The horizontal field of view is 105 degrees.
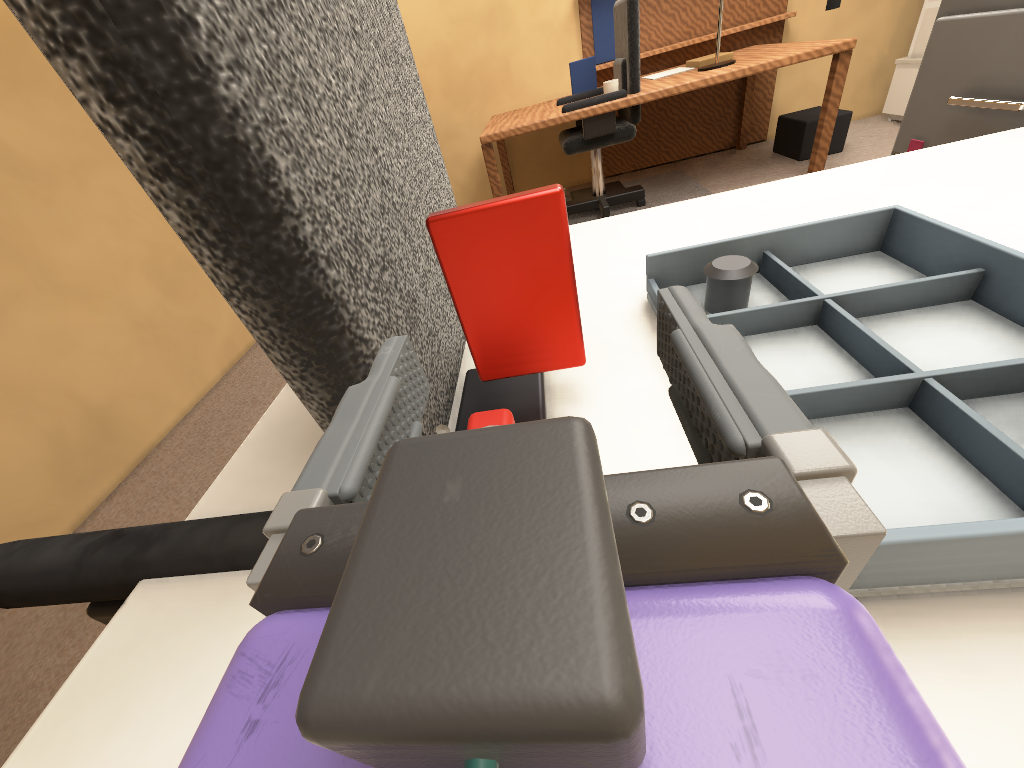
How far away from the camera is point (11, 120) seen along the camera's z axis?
5.101ft

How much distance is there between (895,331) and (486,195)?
402.1cm

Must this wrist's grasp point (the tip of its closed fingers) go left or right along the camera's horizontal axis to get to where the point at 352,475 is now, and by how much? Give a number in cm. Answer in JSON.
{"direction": "left", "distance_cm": 5.0}

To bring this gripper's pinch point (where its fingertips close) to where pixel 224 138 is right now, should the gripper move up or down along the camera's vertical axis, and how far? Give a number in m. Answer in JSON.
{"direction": "up", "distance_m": 0.099}

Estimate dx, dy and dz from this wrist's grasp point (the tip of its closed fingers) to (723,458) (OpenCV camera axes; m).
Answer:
(0.045, 0.035, -0.058)

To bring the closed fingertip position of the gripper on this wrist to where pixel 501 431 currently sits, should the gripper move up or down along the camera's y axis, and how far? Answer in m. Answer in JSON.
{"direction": "down", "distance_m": 0.023}

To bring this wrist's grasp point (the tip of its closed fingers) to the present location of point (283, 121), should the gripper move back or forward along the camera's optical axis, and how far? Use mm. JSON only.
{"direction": "forward", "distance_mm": 64}

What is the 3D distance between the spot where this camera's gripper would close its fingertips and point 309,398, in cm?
19.0

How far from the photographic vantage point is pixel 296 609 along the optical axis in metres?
0.068

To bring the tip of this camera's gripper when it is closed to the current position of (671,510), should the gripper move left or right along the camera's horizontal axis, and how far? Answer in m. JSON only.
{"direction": "right", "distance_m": 0.018}

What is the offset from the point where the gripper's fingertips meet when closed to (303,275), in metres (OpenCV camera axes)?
(-0.129, -0.046, 0.072)

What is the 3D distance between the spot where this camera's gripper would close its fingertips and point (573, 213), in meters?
3.117

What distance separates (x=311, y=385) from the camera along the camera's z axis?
0.262 meters

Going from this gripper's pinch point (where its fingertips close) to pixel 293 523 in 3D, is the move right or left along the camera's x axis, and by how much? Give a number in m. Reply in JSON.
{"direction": "left", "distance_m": 0.053}

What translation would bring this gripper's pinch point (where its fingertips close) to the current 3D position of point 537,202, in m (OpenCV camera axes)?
(0.010, -0.113, 0.124)

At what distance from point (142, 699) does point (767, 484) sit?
40.7 cm

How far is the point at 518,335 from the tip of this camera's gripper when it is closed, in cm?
19.7

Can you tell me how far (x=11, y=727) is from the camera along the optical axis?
1.015 metres

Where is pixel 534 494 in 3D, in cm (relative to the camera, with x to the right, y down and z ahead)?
(0.3, 1.3, 4.7)

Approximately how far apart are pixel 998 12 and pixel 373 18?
1.159 metres
